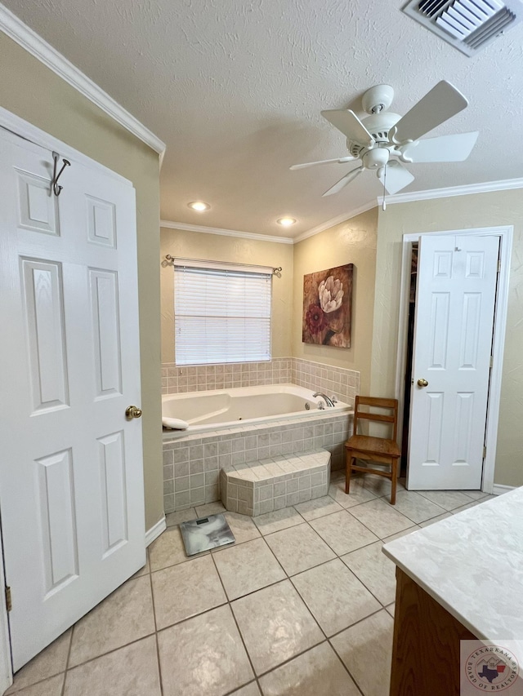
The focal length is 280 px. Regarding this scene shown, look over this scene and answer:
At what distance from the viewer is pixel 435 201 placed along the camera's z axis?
7.64ft

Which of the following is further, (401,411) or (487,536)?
(401,411)

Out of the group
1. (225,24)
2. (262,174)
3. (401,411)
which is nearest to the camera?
(225,24)

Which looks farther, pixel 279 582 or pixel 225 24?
pixel 279 582

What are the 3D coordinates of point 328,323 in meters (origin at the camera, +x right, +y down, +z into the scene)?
(0.75, -0.27, 3.10)

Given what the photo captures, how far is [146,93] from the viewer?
133cm

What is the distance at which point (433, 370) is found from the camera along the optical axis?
91.3 inches

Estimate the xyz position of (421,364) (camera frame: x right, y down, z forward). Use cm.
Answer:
(133, 14, 232)

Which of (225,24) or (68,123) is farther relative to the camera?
(68,123)

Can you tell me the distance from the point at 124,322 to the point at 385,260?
219 centimetres

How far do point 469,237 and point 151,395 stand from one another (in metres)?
2.64

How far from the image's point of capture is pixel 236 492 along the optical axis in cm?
205

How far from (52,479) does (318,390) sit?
8.68 ft

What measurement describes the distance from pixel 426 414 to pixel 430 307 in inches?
35.2

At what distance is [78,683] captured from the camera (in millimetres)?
1072

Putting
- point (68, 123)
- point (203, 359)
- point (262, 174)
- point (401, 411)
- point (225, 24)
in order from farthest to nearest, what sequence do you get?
1. point (203, 359)
2. point (401, 411)
3. point (262, 174)
4. point (68, 123)
5. point (225, 24)

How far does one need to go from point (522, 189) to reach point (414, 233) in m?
0.75

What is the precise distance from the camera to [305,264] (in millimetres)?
3510

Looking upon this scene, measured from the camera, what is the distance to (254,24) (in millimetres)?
1022

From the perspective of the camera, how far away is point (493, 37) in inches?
41.3

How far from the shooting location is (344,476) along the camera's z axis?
2.61m

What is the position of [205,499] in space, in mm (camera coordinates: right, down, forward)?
(-432, 1172, 2150)

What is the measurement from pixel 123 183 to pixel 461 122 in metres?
1.83
